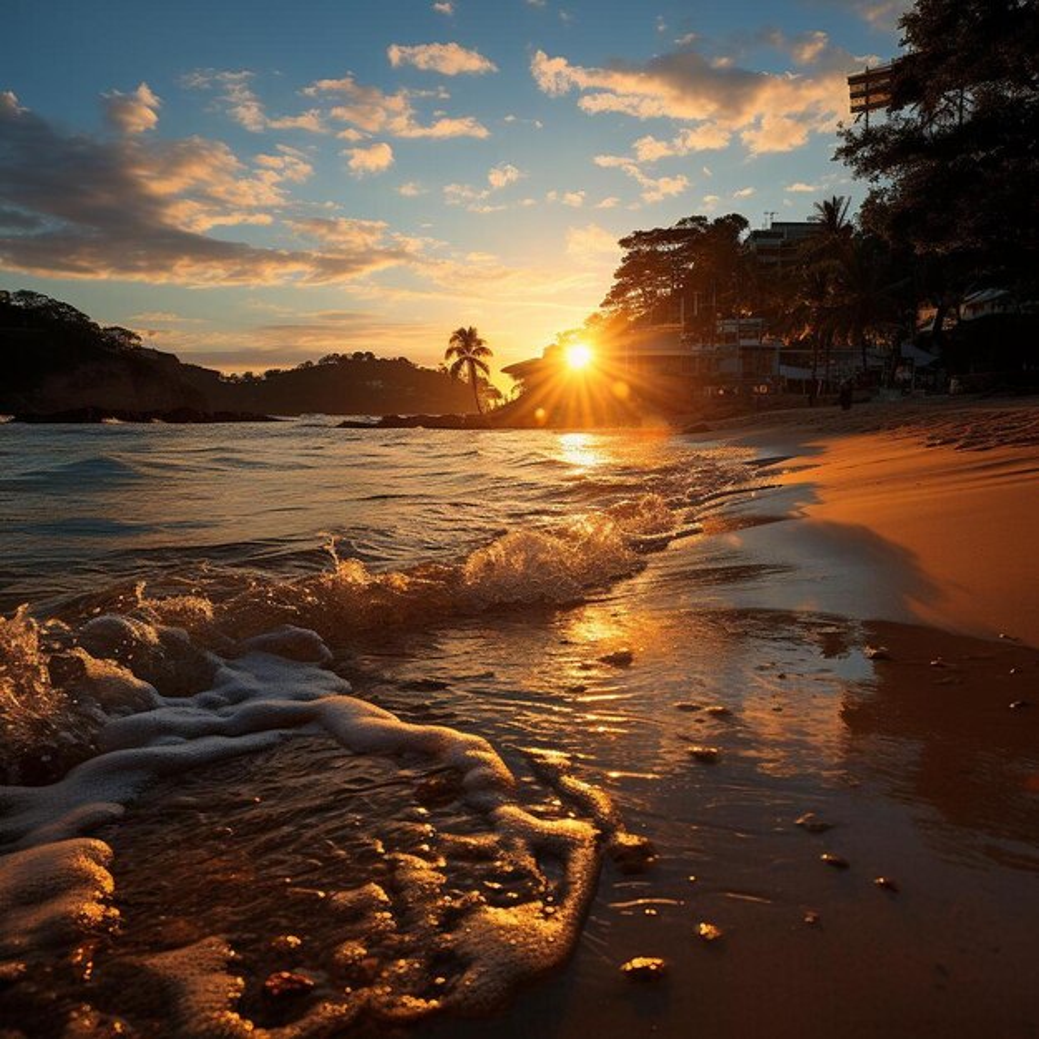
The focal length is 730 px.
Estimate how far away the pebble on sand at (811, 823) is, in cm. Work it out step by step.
Opposite edges: (799, 816), (827, 831)
Physical span ≈ 9.0 cm
Apparent span = √((827 − 799)² + (831 − 816)²) = 32 px
Distance from the camera = focal length × physical span ÷ apparent span = 730 × 9.0 ÷ 32 = 205.3 cm
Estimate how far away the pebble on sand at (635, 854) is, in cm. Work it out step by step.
Opposite edges: (607, 851), (655, 851)
Physical span ≈ 12.9 cm
Apparent span = 655 − 607 = 48 px
Distance from the camera = focal length × physical span ÷ apparent span = 730 × 12.9 ÷ 48 = 196.2 cm
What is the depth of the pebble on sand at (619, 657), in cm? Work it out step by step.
Opposite edges: (598, 659), (635, 659)
Physical span ≈ 18.7 cm
Apparent span = 635 − 598 = 37 px
Distance from the camera = focal length × physical span ÷ apparent span = 730 × 18.7 ÷ 37 = 368.9 cm
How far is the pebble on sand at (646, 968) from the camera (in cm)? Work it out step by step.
Opposite edges: (620, 968), (667, 968)
Physical span ≈ 9.8 cm
Apparent span = 667 − 620 = 47 px
Distance from the camera = focal length × physical span ÷ apparent span = 730 × 9.8 ÷ 47 = 152.2 cm
